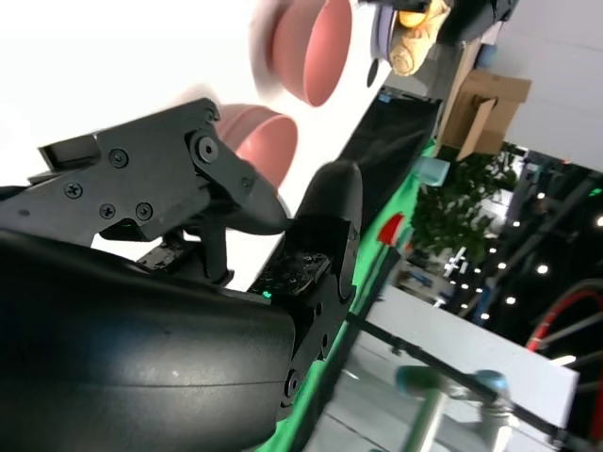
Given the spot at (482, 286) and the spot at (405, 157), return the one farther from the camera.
spot at (482, 286)
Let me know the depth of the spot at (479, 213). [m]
3.03
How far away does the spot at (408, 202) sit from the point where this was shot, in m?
1.12
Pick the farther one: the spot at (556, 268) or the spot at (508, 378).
spot at (556, 268)
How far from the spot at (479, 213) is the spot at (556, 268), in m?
1.76
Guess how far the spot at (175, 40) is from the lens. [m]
0.28
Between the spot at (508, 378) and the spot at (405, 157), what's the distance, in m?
1.20
